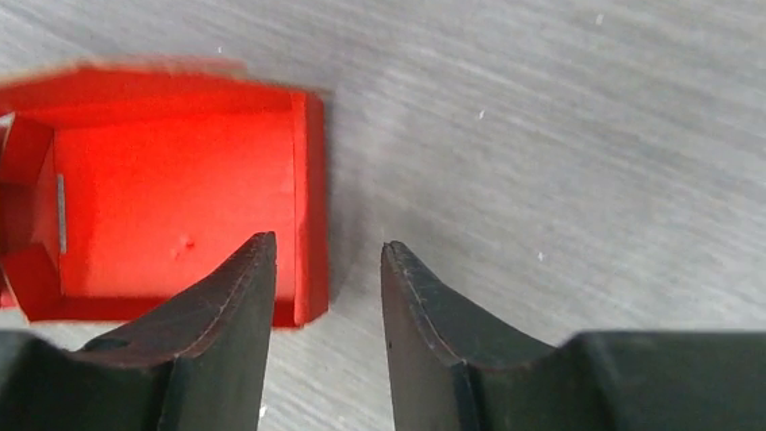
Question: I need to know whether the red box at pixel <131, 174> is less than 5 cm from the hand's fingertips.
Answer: no

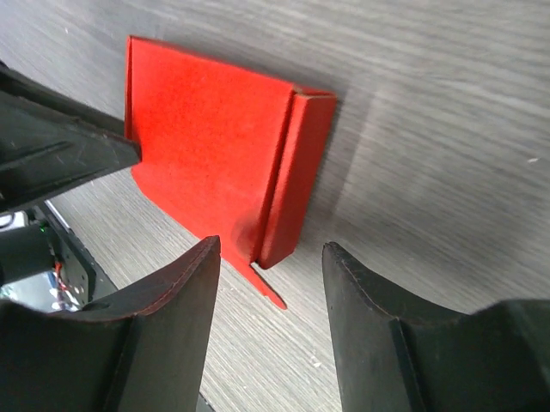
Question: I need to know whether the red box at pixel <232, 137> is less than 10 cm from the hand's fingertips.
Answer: yes

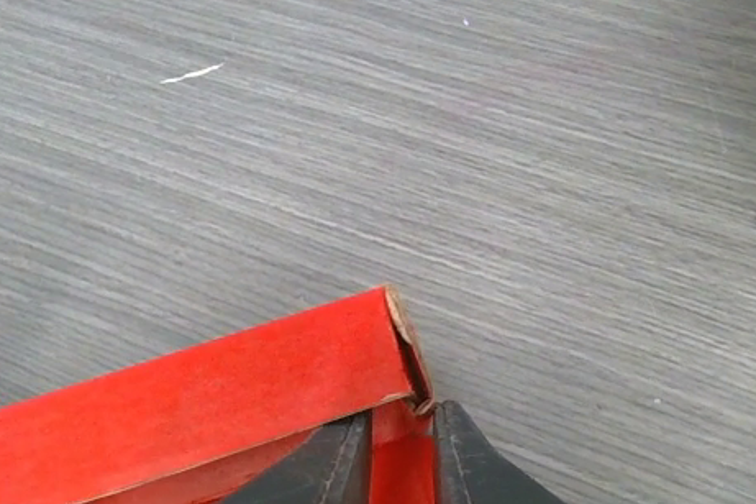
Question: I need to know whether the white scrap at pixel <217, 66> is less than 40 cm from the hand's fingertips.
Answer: yes

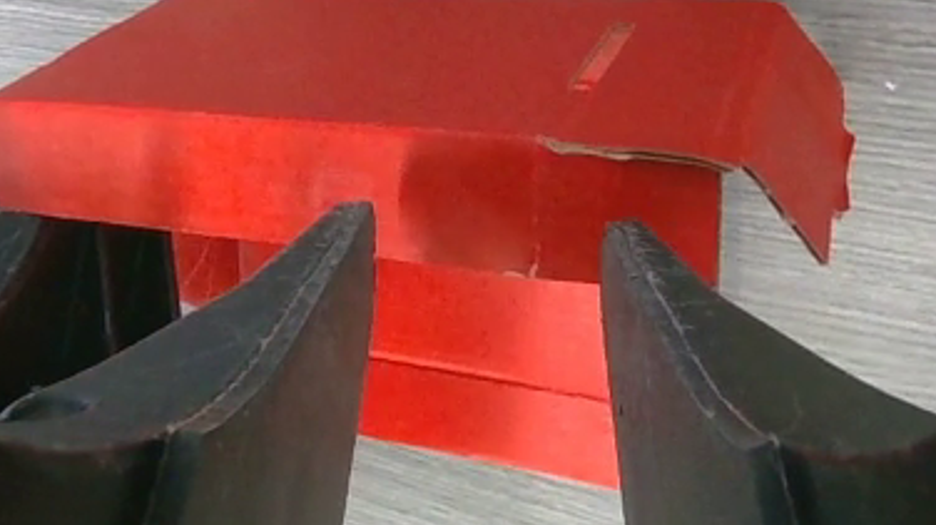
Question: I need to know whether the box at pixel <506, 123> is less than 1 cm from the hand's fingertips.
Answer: no

